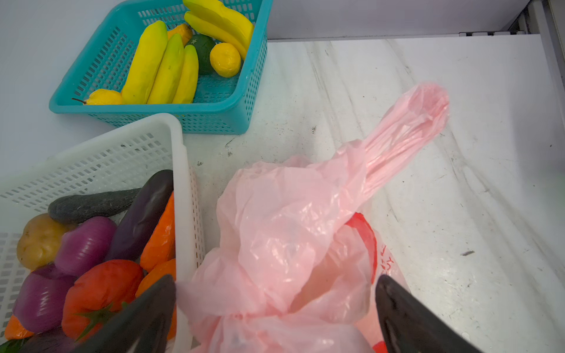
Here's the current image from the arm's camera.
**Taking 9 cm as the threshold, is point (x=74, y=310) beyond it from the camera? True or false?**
True

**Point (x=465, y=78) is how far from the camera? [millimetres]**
293 mm

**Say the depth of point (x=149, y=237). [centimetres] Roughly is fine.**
28 cm

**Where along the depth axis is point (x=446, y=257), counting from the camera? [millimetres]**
219 mm

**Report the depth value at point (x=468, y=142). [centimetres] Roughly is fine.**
26 cm

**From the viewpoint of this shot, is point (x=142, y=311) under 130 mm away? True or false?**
True

